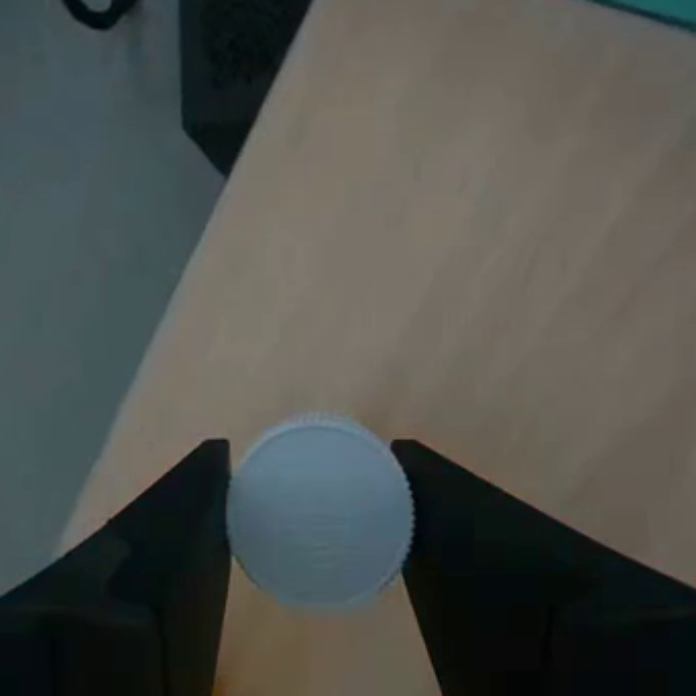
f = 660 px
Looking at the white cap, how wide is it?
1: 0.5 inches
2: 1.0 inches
2
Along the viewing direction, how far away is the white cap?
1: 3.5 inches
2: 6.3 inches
1
